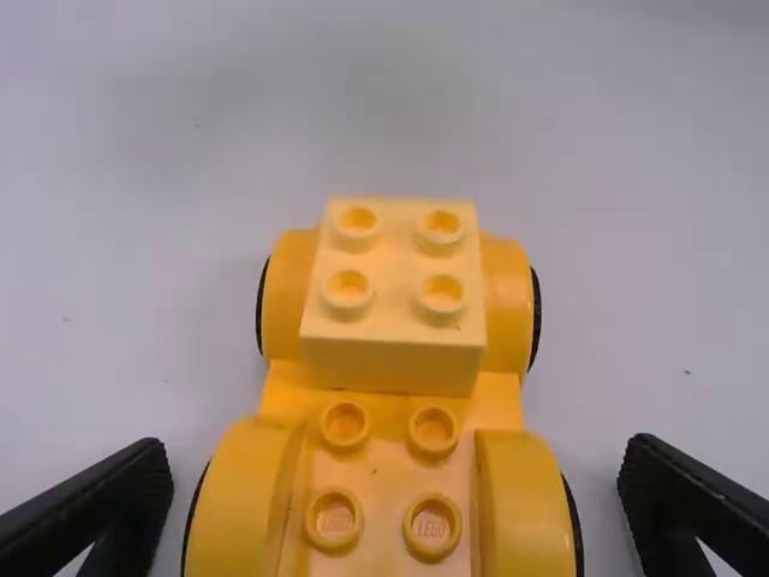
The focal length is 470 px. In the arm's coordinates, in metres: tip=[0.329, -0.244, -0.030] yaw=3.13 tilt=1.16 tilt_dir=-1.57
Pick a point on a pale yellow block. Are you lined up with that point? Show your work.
Pale yellow block: at (392, 362)
Spot straight below the gripper: (397, 463)
Offset right in the image ≈ 0.000 m
Offset up in the image ≈ 0.010 m
Image right, in the arm's axes = (cos(yaw), sin(yaw)) = (cos(3.13), sin(3.13)) = (-1.000, 0.012)
Image up, in the arm's axes = (-sin(yaw), cos(yaw)) = (-0.012, -1.000)
Move = offset right × image right + offset up × image up = 0.000 × (-1.000, 0.012) + 0.010 × (-0.012, -1.000) = (0.000, -0.010) m
Target = tip + move = (0.329, -0.244) + (0.000, -0.010) = (0.329, -0.254) m
Distance to move = √(0.000² + (-0.010)²) = 0.010 m
Lined up (within 0.02 m)? 0.010 < 0.02, so yes
